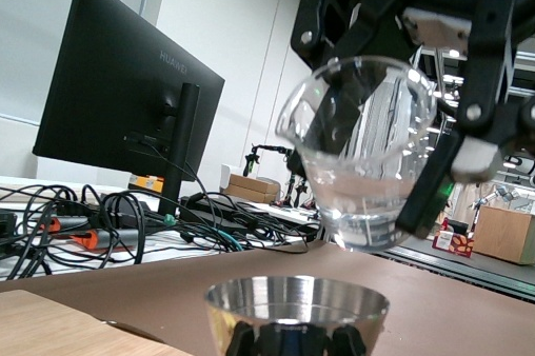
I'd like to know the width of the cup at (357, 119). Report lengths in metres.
0.063m
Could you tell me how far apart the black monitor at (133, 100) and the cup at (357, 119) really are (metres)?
0.833m
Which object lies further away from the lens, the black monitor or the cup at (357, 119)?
the black monitor
